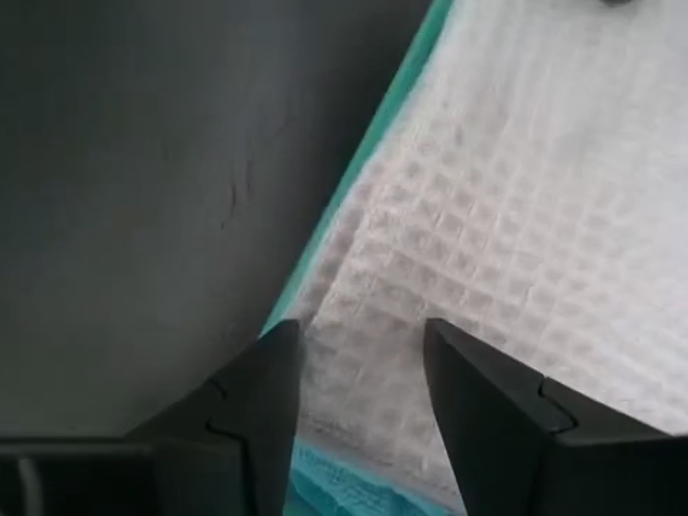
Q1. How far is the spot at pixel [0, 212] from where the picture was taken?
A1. That's 16.1 cm.

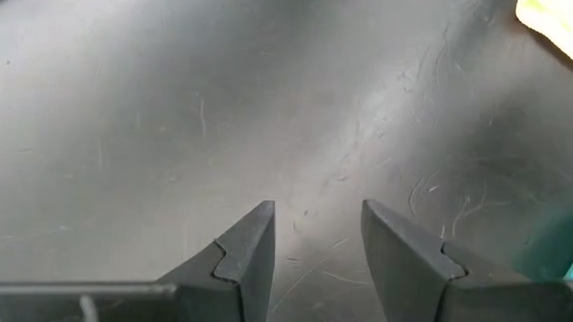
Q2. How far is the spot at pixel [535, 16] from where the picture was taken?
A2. That's 28.7 cm.

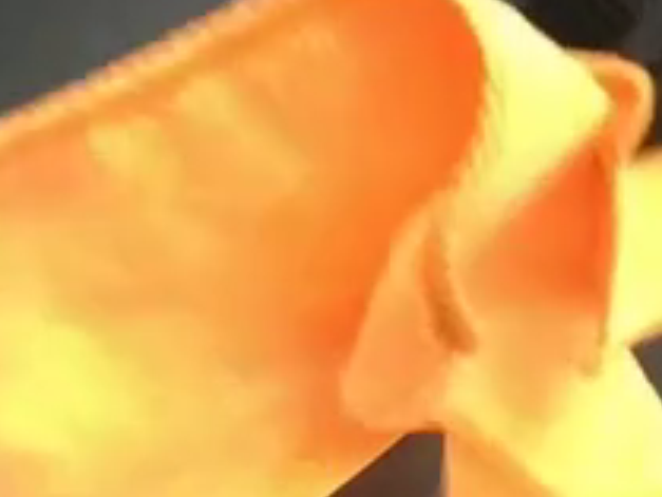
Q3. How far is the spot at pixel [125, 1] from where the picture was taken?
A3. That's 35.1 cm.

